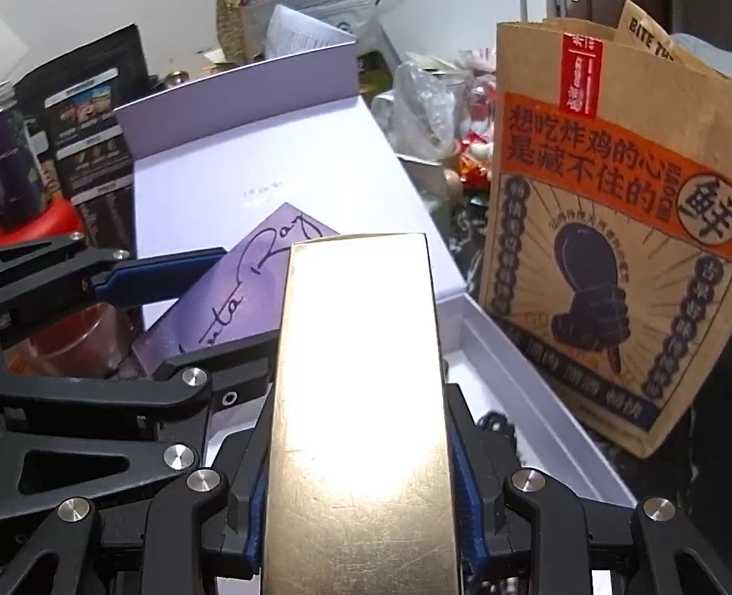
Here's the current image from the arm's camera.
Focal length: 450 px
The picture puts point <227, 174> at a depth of 34.7 cm.
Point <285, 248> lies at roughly 16.4 cm from the camera.
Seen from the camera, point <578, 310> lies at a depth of 23.6 cm.
